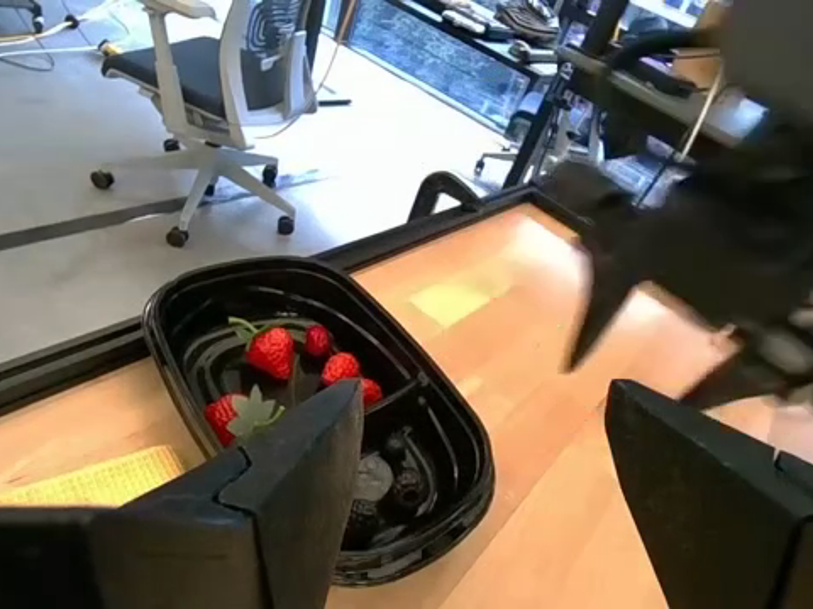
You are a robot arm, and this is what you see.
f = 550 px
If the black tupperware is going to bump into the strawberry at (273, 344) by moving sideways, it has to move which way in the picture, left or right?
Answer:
left
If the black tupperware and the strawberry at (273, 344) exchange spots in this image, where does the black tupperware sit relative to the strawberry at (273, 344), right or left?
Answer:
left
